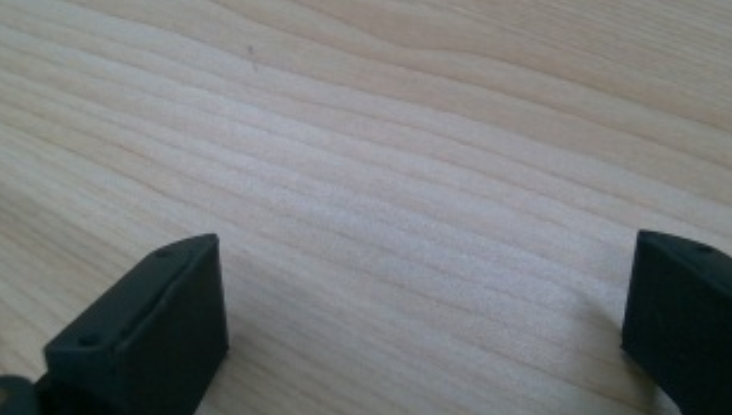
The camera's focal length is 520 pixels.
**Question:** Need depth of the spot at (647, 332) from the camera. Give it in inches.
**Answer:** 3 inches

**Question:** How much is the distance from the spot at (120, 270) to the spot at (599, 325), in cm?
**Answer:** 10 centimetres

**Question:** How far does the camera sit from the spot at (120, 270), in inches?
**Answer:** 4 inches

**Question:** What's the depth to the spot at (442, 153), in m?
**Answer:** 0.12 metres

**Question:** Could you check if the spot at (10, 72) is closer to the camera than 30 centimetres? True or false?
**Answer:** true

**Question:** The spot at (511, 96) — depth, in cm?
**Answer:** 13 centimetres

